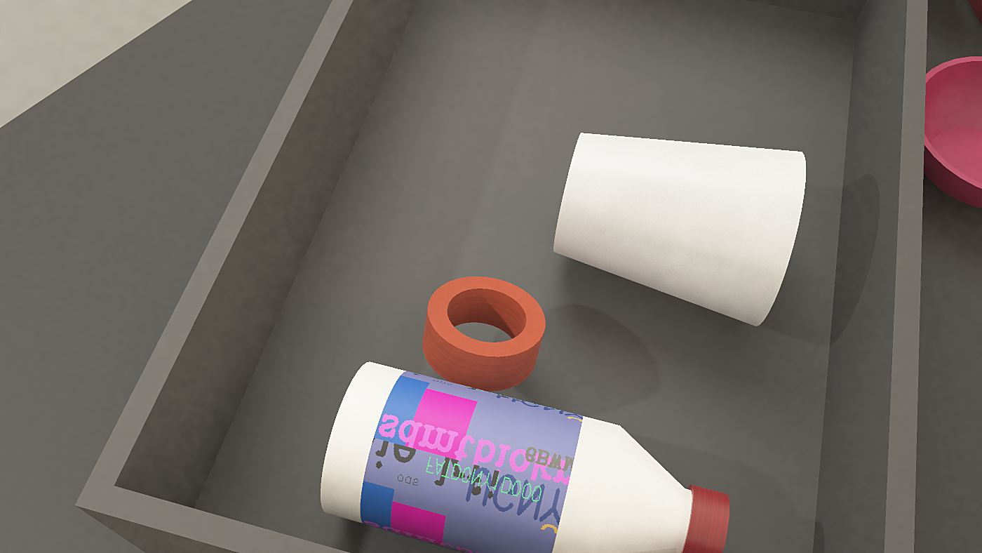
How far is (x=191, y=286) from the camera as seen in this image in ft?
1.043

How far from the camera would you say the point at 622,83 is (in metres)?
0.464

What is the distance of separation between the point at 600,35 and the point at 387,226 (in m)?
0.168

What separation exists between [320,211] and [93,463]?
0.484ft

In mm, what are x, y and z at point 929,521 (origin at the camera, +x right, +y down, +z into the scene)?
(178, 99, 353)

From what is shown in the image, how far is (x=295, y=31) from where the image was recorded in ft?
1.592

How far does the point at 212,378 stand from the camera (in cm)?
33.7

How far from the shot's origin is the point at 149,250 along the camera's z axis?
1.355 ft

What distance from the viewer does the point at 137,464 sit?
29.4cm

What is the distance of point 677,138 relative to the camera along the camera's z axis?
44.6 cm

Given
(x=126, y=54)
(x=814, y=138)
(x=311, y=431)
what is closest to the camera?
(x=311, y=431)

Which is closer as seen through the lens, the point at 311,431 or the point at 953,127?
the point at 311,431

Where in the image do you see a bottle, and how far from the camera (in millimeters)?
(503, 474), 299 millimeters

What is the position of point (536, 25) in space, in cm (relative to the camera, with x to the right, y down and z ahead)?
(2.6, -14.0, 48.5)

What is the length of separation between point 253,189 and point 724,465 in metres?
0.221

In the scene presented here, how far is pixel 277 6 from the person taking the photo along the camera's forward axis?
49.5cm

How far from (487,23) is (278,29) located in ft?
0.384

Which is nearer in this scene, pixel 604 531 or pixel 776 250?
pixel 604 531
